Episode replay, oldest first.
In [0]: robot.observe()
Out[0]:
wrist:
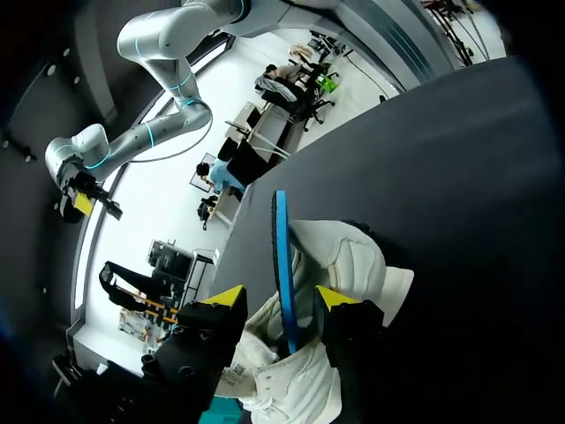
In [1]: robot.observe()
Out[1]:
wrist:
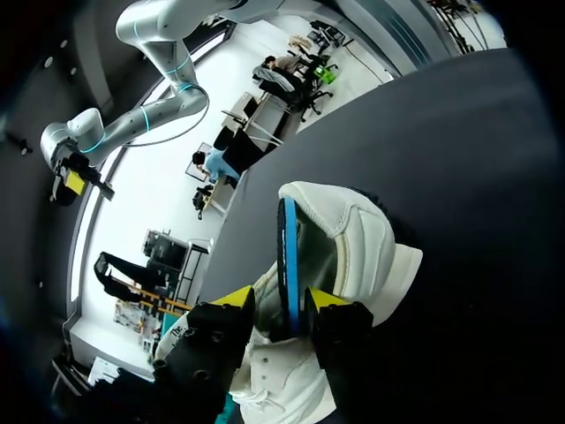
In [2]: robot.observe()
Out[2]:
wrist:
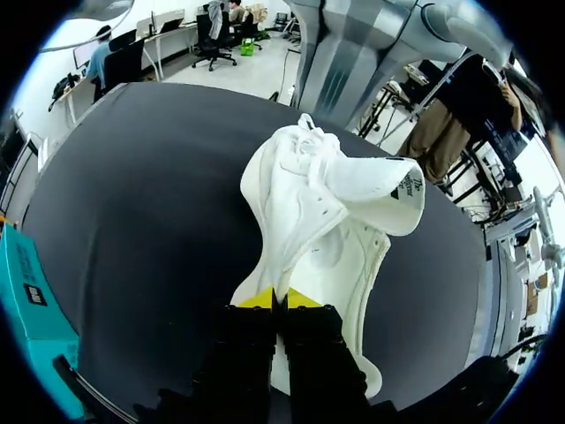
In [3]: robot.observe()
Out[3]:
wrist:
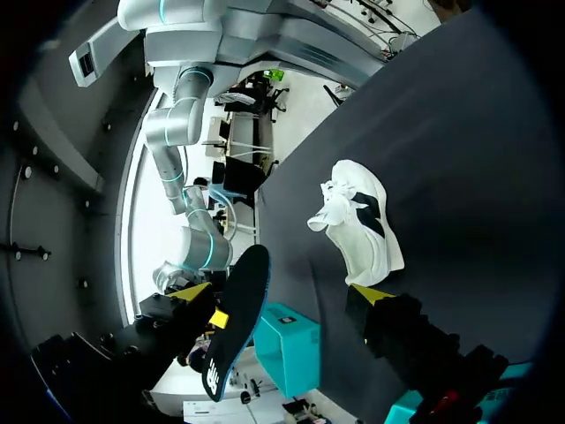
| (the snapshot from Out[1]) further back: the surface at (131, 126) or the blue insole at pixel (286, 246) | The surface at (131, 126). |
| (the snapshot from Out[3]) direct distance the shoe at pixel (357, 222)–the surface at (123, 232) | 10.7 ft. |
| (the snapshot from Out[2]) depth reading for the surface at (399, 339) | 0.7 ft. |
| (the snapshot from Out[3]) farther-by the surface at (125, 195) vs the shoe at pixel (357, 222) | 6.4 ft. |
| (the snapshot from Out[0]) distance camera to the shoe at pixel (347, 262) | 0.4 ft. |
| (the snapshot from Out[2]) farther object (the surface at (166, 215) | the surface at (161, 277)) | The surface at (166, 215). |
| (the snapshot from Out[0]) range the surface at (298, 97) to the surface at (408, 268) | 8.8 ft. |
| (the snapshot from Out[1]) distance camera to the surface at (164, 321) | 1.4 ft. |
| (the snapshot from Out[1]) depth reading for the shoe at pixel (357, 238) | 0.3 ft. |
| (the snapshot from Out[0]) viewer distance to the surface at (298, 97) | 7.3 ft. |
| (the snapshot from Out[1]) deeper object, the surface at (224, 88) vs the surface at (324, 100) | The surface at (224, 88). |
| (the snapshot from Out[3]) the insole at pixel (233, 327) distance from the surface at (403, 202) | 1.2 ft. |
